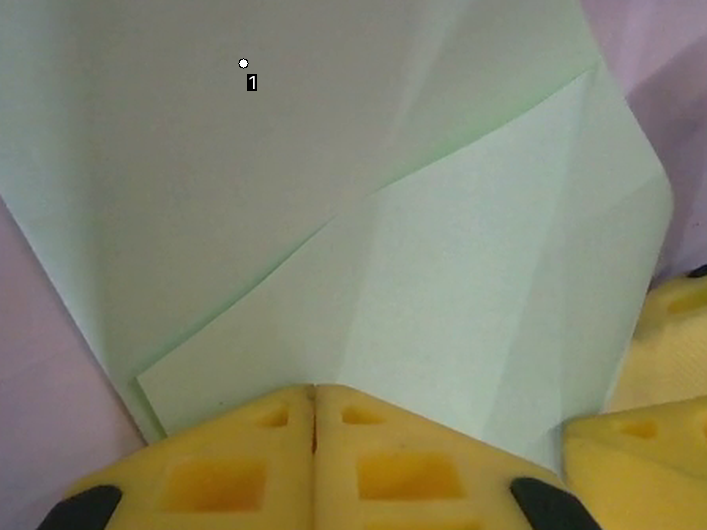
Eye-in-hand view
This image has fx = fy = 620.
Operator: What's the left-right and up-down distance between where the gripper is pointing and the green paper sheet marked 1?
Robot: 1.0 centimeters left / 5.1 centimeters up
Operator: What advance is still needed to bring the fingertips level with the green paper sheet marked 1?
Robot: 1.1 centimeters
